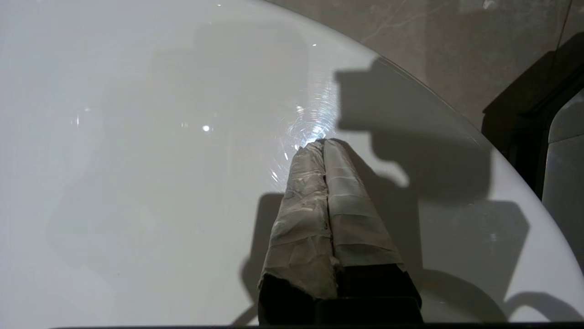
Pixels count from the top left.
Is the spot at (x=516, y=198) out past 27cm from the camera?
no
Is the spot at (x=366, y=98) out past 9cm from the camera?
yes
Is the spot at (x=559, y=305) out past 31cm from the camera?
no
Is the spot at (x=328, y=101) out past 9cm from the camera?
yes
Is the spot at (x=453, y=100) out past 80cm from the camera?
no
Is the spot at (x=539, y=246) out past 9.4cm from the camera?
yes
